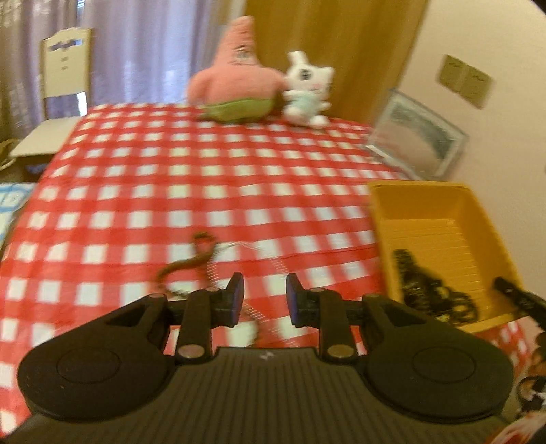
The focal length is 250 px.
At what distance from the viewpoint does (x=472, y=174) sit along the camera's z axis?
432 mm

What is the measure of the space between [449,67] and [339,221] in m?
0.524

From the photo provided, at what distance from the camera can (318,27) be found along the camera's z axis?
0.483 metres

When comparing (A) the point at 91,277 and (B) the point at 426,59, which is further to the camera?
(B) the point at 426,59

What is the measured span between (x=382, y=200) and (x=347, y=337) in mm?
364

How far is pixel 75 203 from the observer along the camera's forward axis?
28.6 centimetres

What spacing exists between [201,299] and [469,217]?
0.446 metres

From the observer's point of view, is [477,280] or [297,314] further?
[477,280]

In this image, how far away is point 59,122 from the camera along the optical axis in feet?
3.314

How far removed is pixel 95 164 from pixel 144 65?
1133 millimetres

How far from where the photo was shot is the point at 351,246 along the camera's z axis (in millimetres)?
346

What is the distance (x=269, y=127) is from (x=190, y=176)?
252 mm

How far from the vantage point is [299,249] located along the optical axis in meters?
0.324

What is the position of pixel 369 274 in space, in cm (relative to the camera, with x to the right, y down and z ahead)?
(13.9, 7.9, 31.5)

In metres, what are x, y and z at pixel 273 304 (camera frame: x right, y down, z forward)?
(0.008, 0.095, 0.263)

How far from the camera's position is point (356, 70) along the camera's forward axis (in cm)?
58.7

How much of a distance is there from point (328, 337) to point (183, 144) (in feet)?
1.454

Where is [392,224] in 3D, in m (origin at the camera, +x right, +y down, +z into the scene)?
(0.214, 0.015, 0.392)

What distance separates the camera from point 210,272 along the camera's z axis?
274mm

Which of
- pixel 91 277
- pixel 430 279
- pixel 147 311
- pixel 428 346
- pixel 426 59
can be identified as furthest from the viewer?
pixel 426 59

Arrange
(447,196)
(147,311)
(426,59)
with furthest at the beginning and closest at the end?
(426,59), (447,196), (147,311)

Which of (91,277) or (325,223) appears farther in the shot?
(325,223)

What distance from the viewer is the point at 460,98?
16.95 inches
